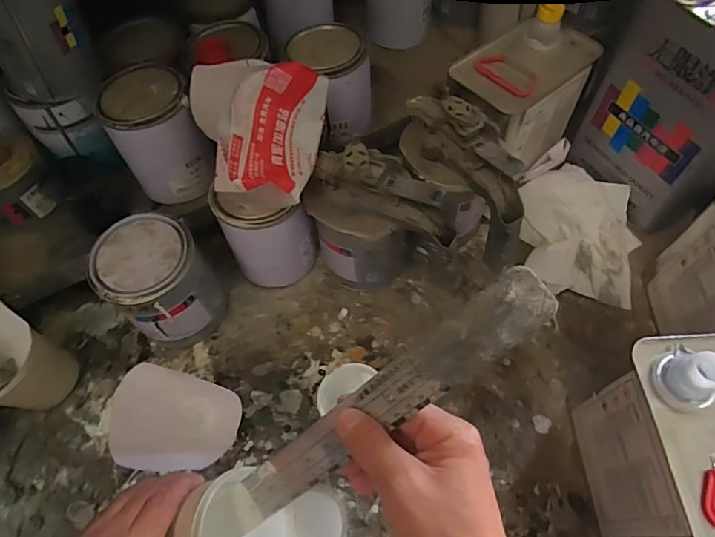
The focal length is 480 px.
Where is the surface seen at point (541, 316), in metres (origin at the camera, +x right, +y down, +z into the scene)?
(0.093, 0.024, 0.240)

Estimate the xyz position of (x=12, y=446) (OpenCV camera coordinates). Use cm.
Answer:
(-38.3, 19.8, 52.7)

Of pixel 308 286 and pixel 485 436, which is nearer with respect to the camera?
pixel 485 436

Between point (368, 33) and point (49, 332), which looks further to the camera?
point (368, 33)

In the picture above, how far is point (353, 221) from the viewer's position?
49.1 centimetres

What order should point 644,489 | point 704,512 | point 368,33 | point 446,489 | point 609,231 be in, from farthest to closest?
point 368,33, point 609,231, point 644,489, point 704,512, point 446,489

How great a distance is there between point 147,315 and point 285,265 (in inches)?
6.35

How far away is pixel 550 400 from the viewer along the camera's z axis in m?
0.53

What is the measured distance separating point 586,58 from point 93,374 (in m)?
0.70

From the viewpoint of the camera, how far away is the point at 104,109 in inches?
20.58

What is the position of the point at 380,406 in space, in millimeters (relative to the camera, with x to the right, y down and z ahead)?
(14, 83, 286)

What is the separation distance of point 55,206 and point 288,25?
40.7 centimetres

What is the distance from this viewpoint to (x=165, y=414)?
0.48 meters

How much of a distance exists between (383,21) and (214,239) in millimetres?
432

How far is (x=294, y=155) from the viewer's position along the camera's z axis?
0.49 m

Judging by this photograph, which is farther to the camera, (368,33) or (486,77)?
(368,33)

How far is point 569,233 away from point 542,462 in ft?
0.88

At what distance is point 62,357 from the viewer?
0.58m

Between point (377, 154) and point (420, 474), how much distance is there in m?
0.34

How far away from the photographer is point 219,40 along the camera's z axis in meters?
0.58

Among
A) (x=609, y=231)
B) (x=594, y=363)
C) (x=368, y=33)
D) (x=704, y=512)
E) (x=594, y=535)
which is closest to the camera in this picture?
(x=704, y=512)

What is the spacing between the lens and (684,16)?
1.518 feet

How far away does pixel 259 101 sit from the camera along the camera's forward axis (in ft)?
1.52
